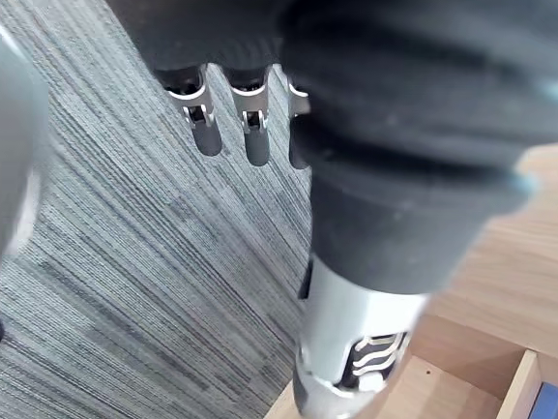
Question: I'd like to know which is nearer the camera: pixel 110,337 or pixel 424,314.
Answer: Pixel 110,337, it seems.

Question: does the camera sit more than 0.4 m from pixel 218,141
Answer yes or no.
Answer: No

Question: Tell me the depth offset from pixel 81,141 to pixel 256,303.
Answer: 0.221 m behind.

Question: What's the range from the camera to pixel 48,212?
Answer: Depth: 0.466 m.

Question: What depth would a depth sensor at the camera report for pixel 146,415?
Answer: About 0.579 m from the camera.

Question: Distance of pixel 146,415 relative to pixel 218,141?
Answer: About 0.636 m apart.

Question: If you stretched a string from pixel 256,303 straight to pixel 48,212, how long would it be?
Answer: Estimated: 0.445 m.

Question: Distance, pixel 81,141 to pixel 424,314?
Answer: Close to 0.825 m.

